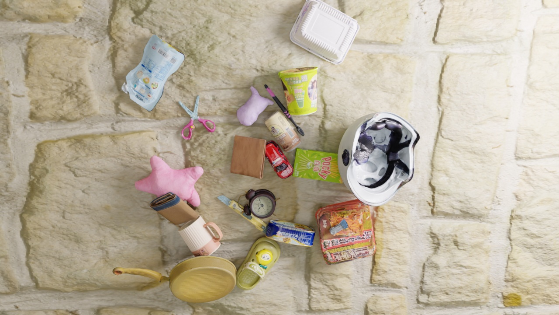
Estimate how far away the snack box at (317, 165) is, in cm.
120.3
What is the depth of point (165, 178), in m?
1.125
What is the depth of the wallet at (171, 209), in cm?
114.7
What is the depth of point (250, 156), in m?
1.159
